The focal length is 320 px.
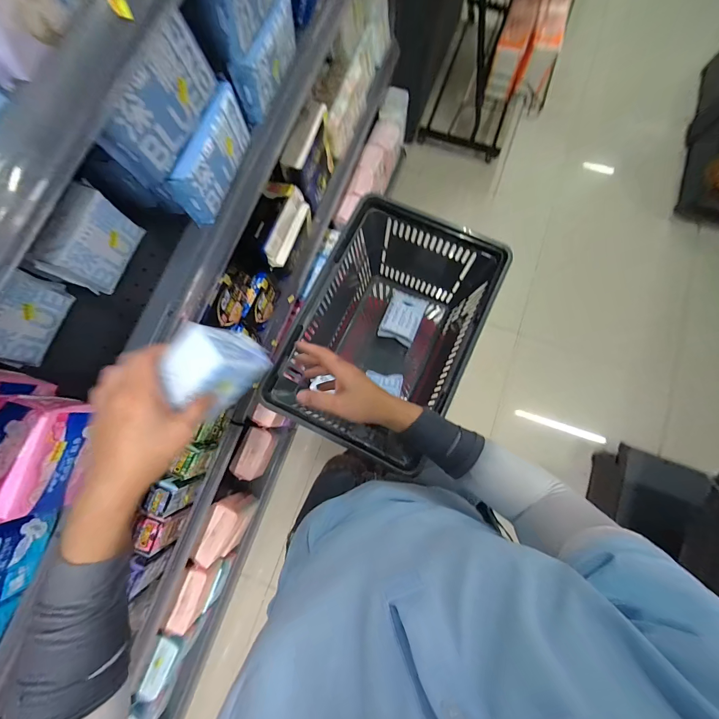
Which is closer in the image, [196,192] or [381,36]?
[196,192]

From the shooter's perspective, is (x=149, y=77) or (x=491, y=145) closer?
(x=149, y=77)

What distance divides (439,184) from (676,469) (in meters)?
1.424

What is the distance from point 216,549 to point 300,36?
112.2 cm

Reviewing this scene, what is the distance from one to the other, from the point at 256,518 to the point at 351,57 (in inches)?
53.08

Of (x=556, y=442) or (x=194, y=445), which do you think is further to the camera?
(x=556, y=442)

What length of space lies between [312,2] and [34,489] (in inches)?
30.44

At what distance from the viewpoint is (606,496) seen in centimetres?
104.1

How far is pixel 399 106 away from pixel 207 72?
0.899m

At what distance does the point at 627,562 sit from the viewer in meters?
0.216

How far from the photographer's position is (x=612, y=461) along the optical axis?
101.8cm

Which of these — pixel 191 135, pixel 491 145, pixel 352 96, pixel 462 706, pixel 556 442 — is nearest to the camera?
pixel 462 706

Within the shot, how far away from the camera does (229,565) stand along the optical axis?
0.967m

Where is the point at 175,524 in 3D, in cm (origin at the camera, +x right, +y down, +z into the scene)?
(-38.3, 34.4, 66.6)

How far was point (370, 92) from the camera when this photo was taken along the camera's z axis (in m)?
0.909

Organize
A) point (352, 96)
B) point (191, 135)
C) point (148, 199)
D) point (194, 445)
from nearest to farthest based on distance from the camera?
point (191, 135), point (148, 199), point (194, 445), point (352, 96)

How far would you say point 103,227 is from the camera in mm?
410

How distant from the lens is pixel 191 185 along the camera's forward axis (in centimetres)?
40.7

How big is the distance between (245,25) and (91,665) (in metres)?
0.653

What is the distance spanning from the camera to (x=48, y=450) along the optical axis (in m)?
0.354

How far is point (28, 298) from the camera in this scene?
406mm

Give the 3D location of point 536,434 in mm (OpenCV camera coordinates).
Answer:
(663, 280, 1197)

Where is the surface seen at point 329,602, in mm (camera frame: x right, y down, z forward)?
(-21, 166, 219)
